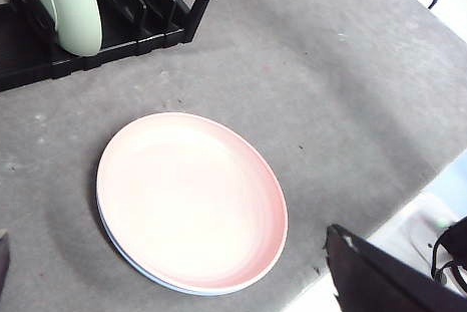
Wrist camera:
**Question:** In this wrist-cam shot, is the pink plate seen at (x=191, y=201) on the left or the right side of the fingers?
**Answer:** Right.

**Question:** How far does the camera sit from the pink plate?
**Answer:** 48.6 cm.

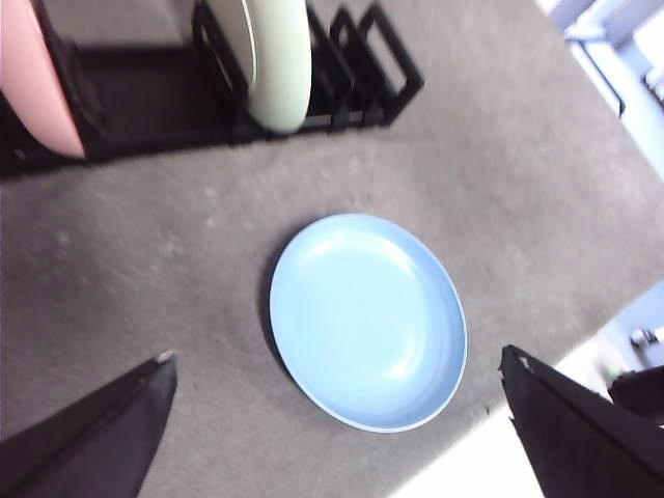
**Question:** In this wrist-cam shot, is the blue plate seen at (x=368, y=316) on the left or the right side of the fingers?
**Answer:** Right.

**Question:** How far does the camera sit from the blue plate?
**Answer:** 44.6 cm.

